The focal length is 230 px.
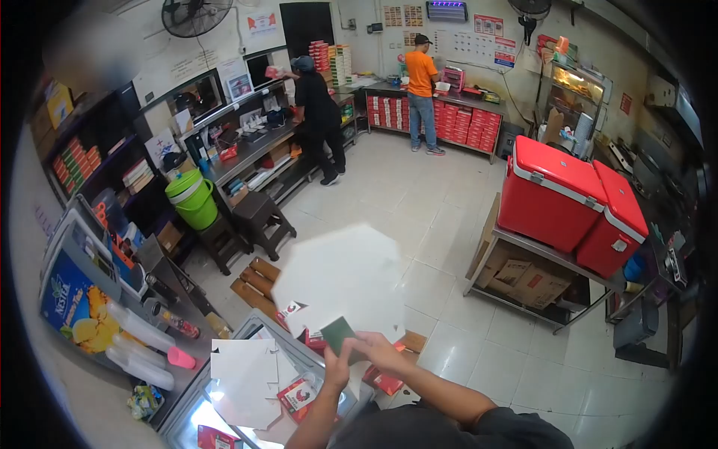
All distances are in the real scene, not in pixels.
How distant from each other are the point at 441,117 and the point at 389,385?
2865mm

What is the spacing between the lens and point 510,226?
925mm

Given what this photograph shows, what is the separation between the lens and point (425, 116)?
2548 mm

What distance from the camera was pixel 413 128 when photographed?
2.754 metres

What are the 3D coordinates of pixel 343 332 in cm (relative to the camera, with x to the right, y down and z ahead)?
(-3.8, 23.1, 43.8)

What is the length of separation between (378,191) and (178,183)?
74.60 inches

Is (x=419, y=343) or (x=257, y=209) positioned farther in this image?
(x=257, y=209)

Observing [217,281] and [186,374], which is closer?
[186,374]

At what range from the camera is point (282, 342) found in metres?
0.694

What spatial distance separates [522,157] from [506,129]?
7.702ft

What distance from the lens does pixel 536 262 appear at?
100.3 cm

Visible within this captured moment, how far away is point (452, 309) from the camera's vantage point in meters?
1.498

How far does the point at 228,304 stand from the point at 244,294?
614mm

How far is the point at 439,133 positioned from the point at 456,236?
1.535m

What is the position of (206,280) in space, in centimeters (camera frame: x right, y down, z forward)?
(-152.8, 58.7, 183.4)

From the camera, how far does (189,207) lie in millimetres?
1464

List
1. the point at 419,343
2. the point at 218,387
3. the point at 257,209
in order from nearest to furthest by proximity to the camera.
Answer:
1. the point at 218,387
2. the point at 419,343
3. the point at 257,209

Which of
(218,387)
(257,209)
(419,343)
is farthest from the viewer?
(257,209)

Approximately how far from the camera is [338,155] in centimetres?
258.3

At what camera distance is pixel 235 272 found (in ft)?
6.290

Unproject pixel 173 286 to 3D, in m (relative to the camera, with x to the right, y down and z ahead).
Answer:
(-0.969, 0.337, 0.851)

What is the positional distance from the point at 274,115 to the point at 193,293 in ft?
6.678

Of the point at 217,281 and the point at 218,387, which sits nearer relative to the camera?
the point at 218,387
